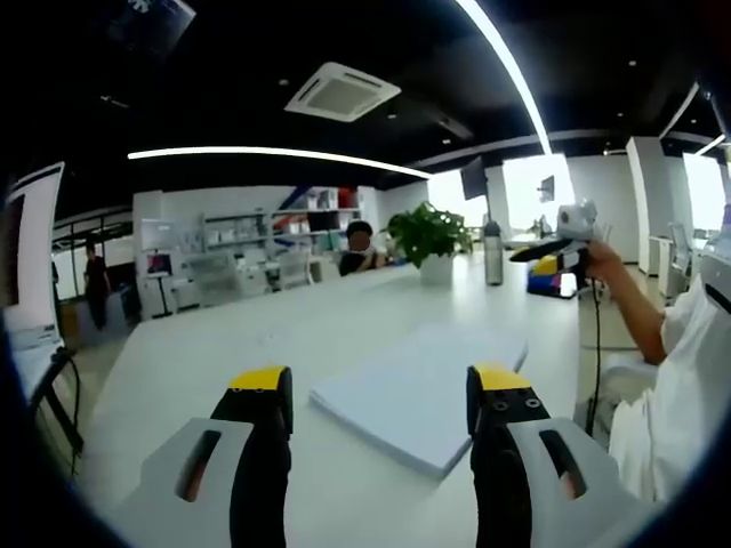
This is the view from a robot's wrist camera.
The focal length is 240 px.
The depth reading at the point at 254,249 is 15.3 feet.
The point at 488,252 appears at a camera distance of 2.7 feet.
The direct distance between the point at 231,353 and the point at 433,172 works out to 20.8 feet.
